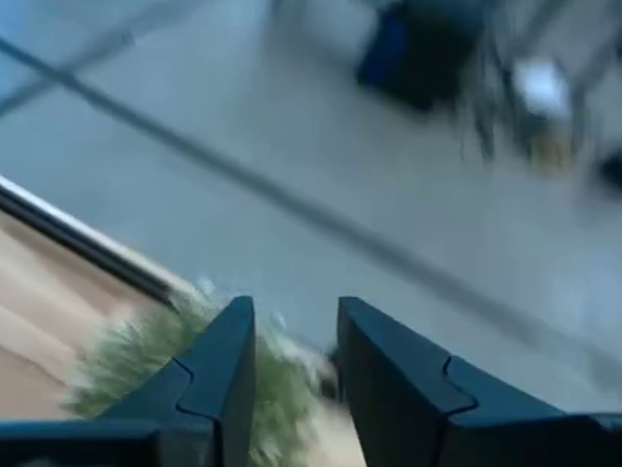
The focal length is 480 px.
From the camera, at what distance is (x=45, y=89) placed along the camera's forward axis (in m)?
1.957

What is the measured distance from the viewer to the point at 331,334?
5.457 ft

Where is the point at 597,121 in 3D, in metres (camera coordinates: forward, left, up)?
(3.030, -1.688, 0.660)

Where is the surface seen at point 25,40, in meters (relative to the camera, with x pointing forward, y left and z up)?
(2.113, 1.326, 0.899)

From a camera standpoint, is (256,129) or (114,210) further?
(256,129)

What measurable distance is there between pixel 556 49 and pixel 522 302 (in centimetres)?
199.3

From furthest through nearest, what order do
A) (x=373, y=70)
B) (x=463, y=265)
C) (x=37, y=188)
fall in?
(x=373, y=70)
(x=463, y=265)
(x=37, y=188)

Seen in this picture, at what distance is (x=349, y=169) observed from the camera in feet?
7.394

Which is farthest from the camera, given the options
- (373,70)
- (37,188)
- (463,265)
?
(373,70)

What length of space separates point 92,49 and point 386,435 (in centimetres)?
256.8

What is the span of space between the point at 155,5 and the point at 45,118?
116.5 cm

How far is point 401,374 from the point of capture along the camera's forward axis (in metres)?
0.074

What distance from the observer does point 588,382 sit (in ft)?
6.212

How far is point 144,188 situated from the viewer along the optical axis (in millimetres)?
1799

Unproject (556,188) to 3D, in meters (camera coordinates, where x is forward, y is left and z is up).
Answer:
(2.684, -1.290, 0.237)

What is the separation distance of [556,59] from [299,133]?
191.4 cm

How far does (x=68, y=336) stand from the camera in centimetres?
48.1

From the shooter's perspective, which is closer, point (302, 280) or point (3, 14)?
point (302, 280)

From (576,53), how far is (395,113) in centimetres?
144.6

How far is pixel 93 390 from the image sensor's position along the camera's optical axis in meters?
0.300

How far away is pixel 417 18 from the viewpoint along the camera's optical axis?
94.23 inches

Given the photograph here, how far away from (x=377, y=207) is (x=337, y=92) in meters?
0.820

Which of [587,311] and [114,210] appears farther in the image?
[587,311]
